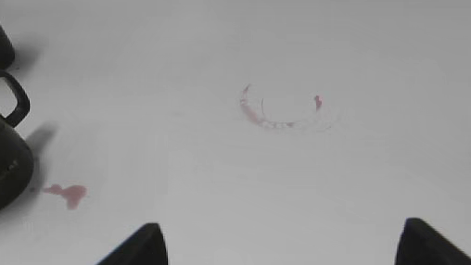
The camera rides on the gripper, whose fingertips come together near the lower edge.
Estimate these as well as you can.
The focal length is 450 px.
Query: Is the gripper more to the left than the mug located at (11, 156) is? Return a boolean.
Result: false
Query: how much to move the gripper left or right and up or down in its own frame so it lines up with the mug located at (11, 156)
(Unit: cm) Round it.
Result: Go 22 centimetres to the left and 8 centimetres down.
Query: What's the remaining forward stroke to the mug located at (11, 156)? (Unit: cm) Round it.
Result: Roughly 25 centimetres ahead of the tips.
